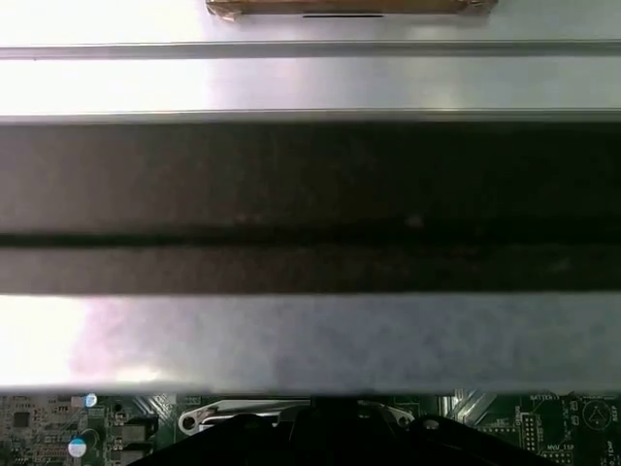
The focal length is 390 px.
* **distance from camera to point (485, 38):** 211 millimeters
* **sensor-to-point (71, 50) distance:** 211 millimeters
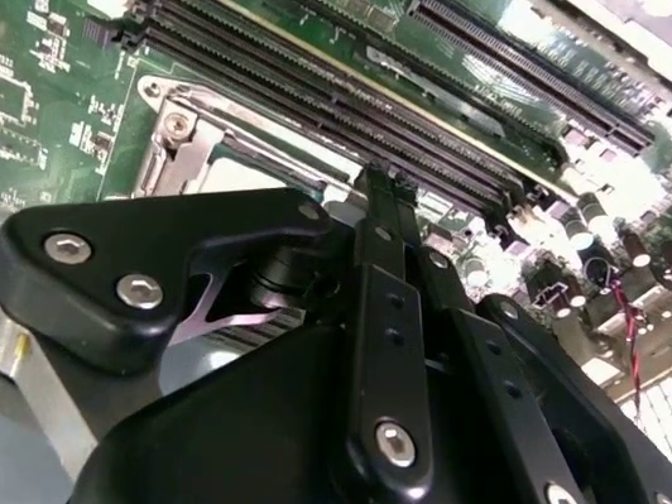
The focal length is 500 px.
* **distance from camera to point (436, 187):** 177 millimeters
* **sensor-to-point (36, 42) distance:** 156 millimeters
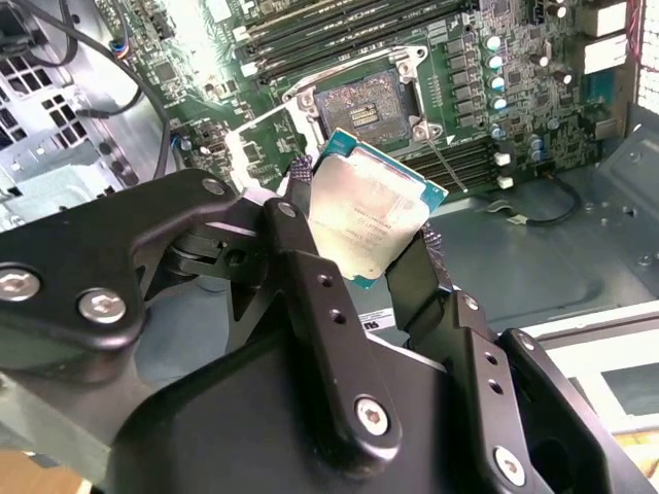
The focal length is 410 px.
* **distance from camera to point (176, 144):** 311 millimeters
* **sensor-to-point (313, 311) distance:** 76 millimeters
